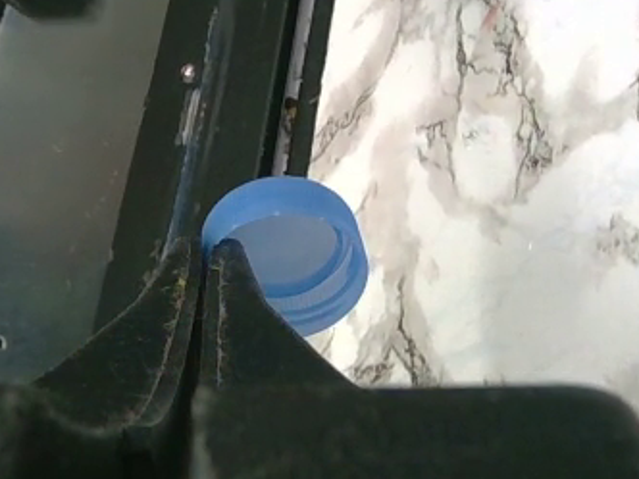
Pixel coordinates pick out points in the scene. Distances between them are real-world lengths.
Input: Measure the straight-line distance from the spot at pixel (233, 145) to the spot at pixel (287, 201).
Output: around 26.2cm
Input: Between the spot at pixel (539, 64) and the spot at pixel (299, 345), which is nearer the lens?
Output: the spot at pixel (299, 345)
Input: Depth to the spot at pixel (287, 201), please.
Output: around 13.6cm
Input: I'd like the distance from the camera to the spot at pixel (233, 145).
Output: around 39.1cm
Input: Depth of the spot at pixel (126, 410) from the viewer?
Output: around 7.1cm
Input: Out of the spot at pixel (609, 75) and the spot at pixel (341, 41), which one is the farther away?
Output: the spot at pixel (341, 41)
